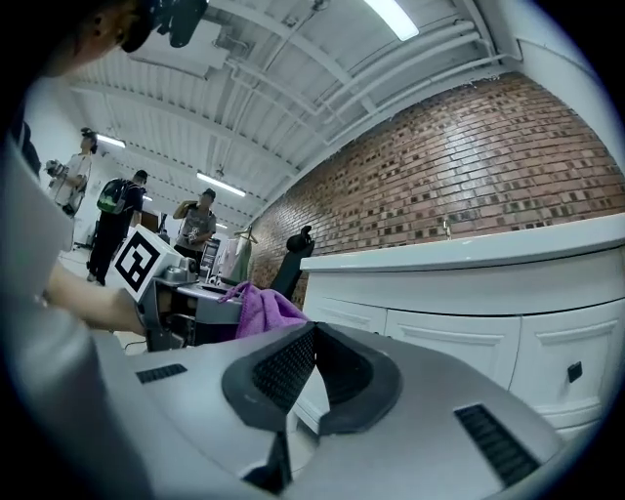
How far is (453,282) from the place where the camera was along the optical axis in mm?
236

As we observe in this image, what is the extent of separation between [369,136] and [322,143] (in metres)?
1.021

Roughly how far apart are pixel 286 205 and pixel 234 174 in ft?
5.902

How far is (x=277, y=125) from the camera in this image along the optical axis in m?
1.845

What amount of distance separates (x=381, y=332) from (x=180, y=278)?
0.410 metres

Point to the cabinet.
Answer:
[460,323]

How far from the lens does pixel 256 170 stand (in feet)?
9.342

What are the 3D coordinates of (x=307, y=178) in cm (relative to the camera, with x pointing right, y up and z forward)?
(-15.6, 116.0, 218.8)

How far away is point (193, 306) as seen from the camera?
13.0cm

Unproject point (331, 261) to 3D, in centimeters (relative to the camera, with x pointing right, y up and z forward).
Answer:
(4.7, -3.1, 47.4)

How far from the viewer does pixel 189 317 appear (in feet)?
0.418

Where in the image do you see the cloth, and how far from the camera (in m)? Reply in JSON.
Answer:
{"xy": [256, 307], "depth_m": 0.160}

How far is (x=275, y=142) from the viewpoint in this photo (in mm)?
2156

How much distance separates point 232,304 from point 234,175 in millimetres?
3888

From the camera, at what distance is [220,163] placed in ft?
8.682

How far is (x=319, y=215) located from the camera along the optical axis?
157.2cm

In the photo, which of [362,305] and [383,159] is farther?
[383,159]

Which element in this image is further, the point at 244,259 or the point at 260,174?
the point at 260,174

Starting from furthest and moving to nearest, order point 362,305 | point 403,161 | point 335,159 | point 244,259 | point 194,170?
point 194,170 → point 244,259 → point 335,159 → point 403,161 → point 362,305
